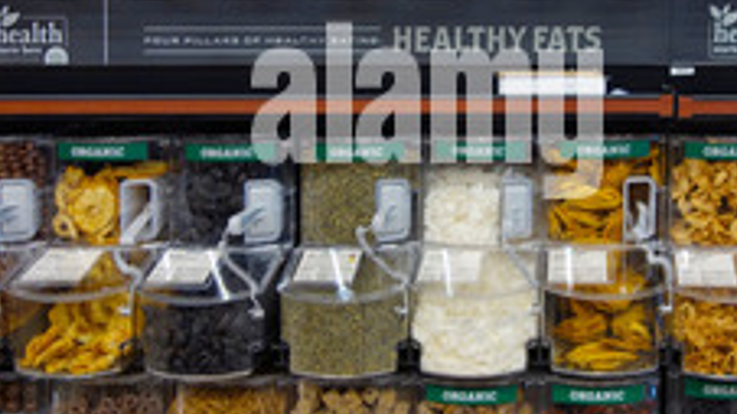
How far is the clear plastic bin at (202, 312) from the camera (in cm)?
202.0
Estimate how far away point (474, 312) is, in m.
2.055
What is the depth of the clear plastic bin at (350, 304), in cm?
202.7
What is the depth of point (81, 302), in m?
2.076
